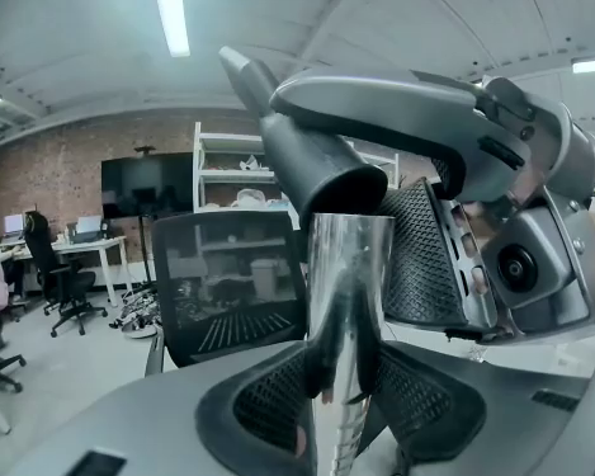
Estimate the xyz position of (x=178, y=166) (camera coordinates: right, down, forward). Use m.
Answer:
(-1.549, -0.904, 2.323)

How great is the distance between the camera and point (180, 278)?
578 millimetres

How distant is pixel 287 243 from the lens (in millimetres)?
761

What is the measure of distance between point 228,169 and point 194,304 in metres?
2.77

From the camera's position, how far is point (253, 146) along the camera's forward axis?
2.67 m

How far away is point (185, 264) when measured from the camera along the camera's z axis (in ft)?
1.97

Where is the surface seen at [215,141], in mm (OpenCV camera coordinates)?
(-1096, -1237, 2372)

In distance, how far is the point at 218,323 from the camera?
598mm

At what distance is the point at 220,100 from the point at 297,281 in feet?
10.75

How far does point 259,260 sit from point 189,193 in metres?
2.24

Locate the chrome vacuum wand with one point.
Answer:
[343, 296]

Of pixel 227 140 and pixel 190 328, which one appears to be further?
pixel 227 140

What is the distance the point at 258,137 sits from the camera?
2384 millimetres

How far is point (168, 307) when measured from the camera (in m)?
0.53

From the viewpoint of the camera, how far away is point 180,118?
2.62 metres

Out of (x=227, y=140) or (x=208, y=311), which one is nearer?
(x=208, y=311)

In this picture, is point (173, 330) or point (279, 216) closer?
point (173, 330)

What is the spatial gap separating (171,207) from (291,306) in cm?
242.6
